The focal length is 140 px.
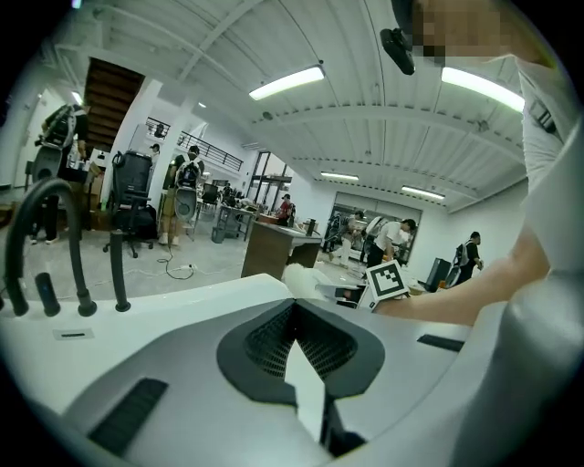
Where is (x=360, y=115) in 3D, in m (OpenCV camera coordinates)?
(0.989, -1.726, 1.568)

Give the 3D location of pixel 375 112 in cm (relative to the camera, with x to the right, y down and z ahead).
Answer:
(117.5, -172.2, 144.8)

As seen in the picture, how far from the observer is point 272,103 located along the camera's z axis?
6.485 ft

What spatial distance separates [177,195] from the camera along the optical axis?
1.474 meters

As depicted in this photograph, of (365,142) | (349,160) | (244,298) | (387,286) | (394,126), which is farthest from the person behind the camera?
(349,160)

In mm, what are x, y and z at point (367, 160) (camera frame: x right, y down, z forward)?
(1875, -1810, 3079)

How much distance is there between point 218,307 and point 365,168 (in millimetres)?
4250

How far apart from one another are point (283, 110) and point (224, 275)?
2976 millimetres

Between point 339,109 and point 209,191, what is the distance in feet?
12.778

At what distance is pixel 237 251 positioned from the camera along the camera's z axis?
246.8 cm

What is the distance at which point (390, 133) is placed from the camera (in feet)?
6.064

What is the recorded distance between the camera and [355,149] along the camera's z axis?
109.11 inches

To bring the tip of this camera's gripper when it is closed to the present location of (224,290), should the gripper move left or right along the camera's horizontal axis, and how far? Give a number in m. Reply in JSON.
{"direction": "left", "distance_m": 0.257}

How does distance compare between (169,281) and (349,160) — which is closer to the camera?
(169,281)

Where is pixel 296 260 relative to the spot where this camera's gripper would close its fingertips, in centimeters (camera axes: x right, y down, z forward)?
(1.6, 33.8, 170.0)

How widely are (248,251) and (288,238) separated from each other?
1.517ft

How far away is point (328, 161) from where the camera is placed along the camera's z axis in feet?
12.683

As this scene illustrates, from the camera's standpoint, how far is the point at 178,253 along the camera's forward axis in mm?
1565

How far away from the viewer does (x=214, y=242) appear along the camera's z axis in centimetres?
247.4

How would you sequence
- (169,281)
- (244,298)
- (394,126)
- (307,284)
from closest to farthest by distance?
1. (307,284)
2. (244,298)
3. (169,281)
4. (394,126)

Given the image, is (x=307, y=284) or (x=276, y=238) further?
(x=276, y=238)

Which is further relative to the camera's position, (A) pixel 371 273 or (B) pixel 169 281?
(B) pixel 169 281

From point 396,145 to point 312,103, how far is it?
5.810 ft

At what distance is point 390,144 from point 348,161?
1.449 m

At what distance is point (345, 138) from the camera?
2.519 meters

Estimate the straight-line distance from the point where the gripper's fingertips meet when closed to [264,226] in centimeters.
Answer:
113.2

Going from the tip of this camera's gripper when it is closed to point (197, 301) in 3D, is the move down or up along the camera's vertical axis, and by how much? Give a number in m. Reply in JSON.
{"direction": "down", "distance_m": 0.158}
